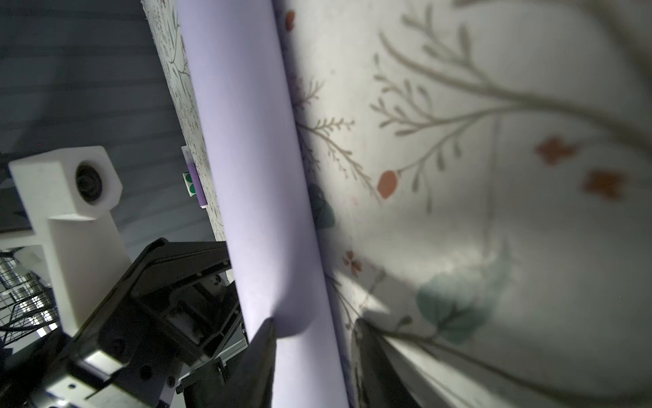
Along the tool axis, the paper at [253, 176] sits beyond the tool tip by 12 millimeters.
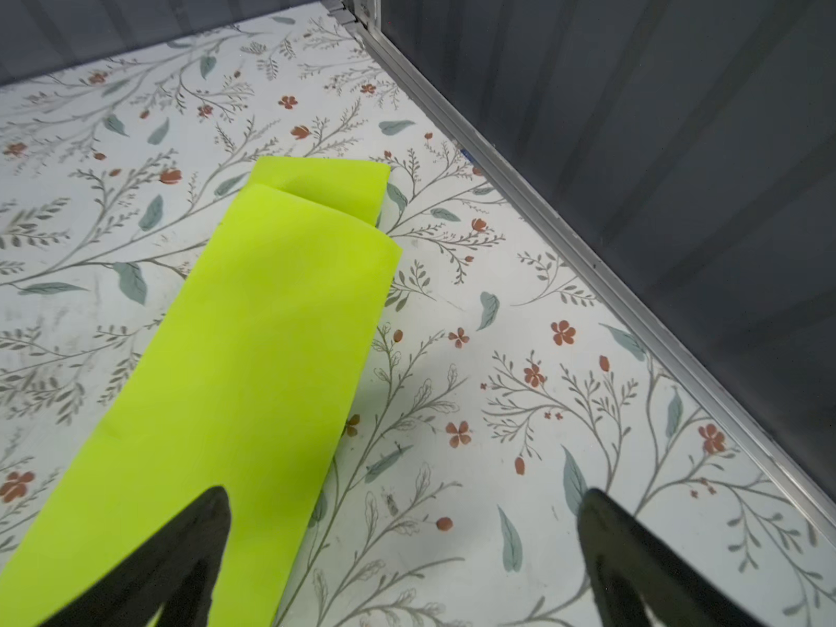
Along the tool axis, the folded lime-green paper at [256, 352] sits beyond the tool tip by 100 millimeters.
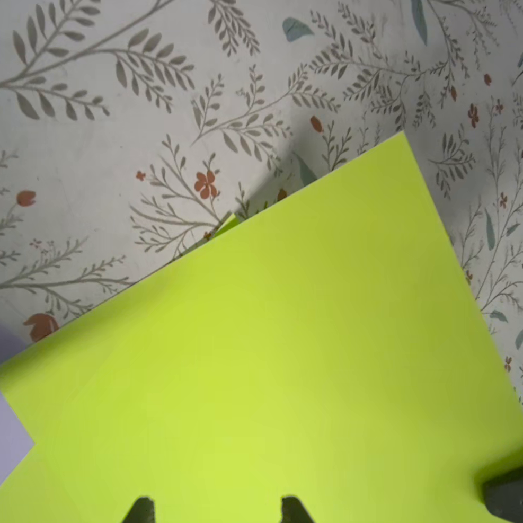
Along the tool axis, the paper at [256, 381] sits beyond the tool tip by 64 millimeters.
